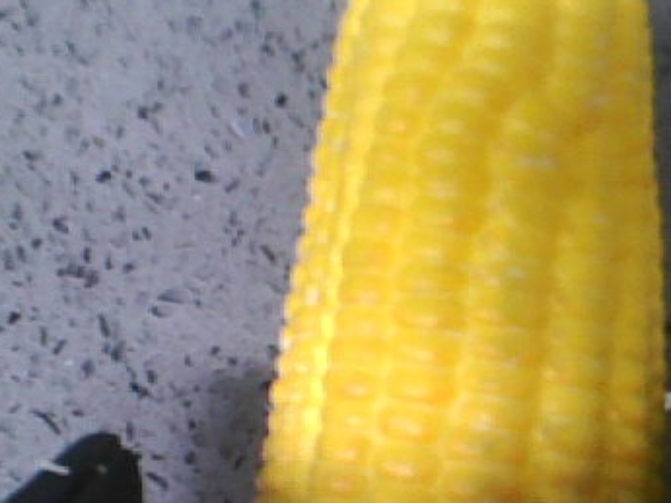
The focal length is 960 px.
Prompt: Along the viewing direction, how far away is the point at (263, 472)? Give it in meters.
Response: 0.114 m

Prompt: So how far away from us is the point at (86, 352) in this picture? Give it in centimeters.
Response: 15.2 cm

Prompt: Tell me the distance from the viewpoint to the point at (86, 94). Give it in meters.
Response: 0.158 m

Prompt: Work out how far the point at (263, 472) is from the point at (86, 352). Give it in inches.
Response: 1.9 in

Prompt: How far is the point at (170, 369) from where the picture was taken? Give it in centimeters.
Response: 15.0 cm

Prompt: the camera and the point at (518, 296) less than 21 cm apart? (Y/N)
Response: Y

